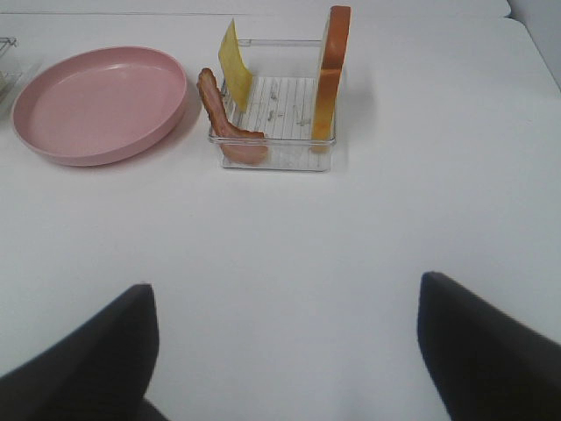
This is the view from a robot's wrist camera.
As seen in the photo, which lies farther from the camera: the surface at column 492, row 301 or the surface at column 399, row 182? surface at column 399, row 182
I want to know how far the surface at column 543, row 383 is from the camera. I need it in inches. 2.7
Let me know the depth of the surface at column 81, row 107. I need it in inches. 21.8
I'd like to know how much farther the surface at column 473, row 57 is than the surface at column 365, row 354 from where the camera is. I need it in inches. 10.1
